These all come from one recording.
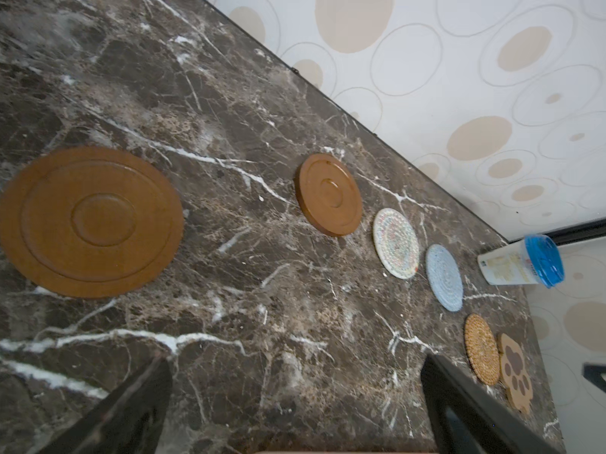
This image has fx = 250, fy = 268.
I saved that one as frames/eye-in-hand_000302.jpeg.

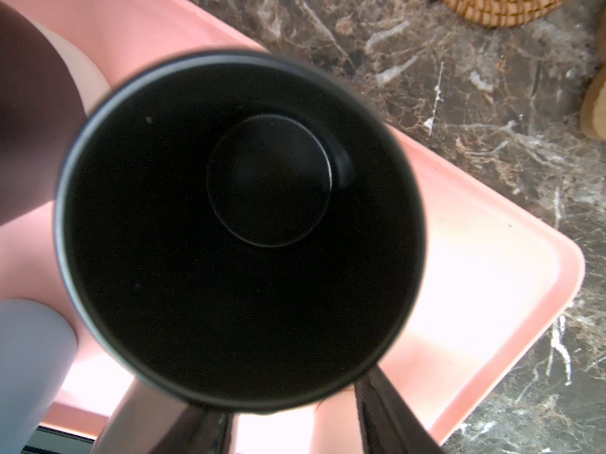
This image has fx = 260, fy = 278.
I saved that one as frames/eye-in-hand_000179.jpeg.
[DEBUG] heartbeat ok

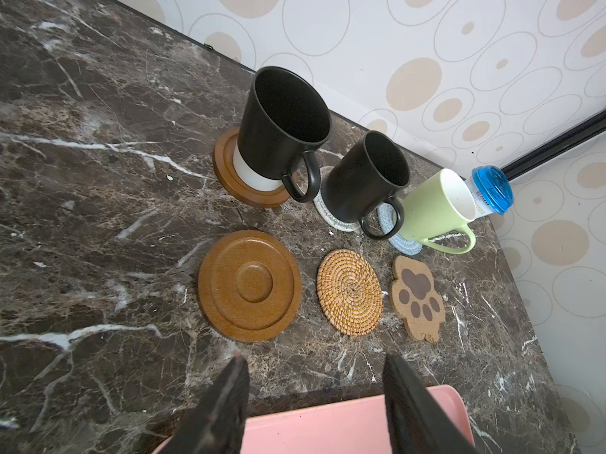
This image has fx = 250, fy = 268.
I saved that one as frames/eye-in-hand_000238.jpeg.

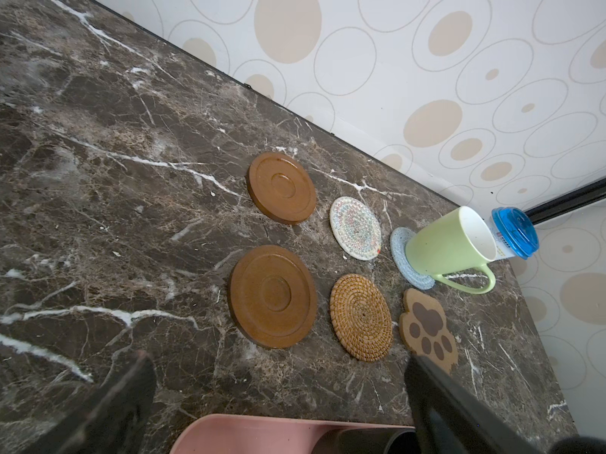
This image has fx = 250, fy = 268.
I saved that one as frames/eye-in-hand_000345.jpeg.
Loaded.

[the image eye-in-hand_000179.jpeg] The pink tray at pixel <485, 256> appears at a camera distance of seventeen centimetres.
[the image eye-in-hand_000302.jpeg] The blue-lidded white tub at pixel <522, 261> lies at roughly forty-nine centimetres from the camera.
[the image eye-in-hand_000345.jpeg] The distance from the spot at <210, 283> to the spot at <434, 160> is fifty-seven centimetres.
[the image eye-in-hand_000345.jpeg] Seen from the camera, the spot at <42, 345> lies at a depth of seventeen centimetres.
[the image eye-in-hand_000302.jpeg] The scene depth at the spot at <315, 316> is twenty-eight centimetres.
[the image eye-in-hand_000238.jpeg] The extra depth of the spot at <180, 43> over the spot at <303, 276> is five centimetres.
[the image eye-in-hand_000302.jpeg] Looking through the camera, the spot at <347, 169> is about forty centimetres away.
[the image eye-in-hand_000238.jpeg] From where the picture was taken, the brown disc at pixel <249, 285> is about twenty-seven centimetres away.
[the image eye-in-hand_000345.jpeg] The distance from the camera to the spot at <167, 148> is thirty centimetres.
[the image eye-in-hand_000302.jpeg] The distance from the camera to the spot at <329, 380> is twenty-six centimetres.
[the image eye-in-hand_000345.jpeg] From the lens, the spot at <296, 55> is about forty-three centimetres away.
